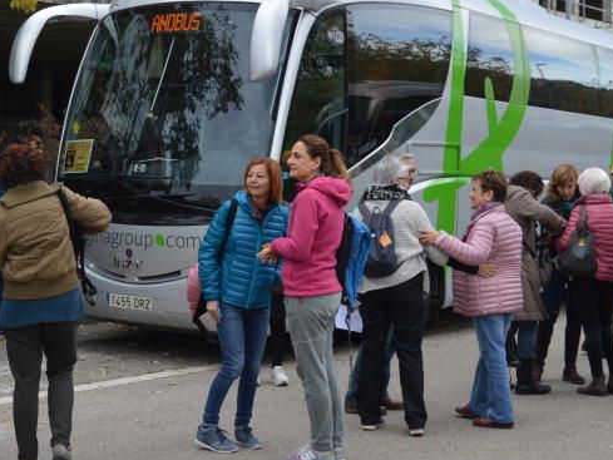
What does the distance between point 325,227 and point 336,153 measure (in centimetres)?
52

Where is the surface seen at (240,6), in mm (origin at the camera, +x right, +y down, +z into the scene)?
(-573, -1927, 10261)

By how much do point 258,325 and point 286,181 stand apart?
9.96 feet

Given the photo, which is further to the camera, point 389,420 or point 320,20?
point 320,20

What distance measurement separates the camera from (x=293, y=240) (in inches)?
255

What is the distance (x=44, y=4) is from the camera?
19640mm

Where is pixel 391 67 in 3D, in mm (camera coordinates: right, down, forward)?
(779, -1496, 11007)

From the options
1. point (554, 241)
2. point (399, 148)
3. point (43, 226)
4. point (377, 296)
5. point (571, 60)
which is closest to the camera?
point (43, 226)

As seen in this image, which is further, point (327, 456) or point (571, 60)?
point (571, 60)

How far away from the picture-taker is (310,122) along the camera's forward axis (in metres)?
10.1

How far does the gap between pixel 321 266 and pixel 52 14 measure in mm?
5553

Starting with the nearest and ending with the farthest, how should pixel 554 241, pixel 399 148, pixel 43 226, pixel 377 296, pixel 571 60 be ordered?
pixel 43 226 → pixel 377 296 → pixel 554 241 → pixel 399 148 → pixel 571 60

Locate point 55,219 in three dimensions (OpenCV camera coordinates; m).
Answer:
(-1.31, -0.05, 6.15)

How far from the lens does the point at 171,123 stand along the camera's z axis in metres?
10.2

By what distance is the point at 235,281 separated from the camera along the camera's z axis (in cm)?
676

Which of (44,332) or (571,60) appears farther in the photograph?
(571,60)

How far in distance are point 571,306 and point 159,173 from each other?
3.53 m

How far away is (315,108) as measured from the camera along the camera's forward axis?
33.4 ft

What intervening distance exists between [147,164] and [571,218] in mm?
3556

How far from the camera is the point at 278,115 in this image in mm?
9874

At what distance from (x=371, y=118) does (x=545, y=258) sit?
223cm

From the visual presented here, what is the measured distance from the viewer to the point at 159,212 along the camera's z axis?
1006cm

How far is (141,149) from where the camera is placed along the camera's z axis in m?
10.3
